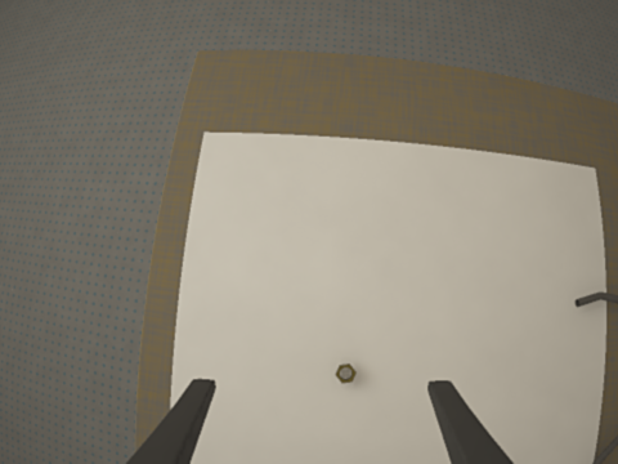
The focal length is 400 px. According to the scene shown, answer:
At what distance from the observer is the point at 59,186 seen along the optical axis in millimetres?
1125

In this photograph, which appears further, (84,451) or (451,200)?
(84,451)

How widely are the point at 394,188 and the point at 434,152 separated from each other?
0.047 metres

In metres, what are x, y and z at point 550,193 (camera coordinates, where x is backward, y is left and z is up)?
(-0.290, -0.204, 0.032)

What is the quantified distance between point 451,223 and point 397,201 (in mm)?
45

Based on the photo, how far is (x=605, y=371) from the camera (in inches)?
9.99

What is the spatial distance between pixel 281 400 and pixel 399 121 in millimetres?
235

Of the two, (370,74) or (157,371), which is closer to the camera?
(157,371)

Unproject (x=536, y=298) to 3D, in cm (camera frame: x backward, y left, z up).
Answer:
(-27.2, -17.8, -5.2)

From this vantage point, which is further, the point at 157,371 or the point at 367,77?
the point at 367,77

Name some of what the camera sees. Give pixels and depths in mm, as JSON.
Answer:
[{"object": "nut", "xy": [349, 379], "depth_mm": 259}]

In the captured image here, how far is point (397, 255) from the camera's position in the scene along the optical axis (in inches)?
11.20

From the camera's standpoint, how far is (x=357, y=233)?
0.289m

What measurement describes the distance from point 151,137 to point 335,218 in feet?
3.396

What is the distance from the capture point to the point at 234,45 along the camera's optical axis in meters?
1.212

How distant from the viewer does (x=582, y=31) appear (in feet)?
3.946

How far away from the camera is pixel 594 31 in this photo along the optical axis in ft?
3.951

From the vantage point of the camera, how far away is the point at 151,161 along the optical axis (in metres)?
1.125
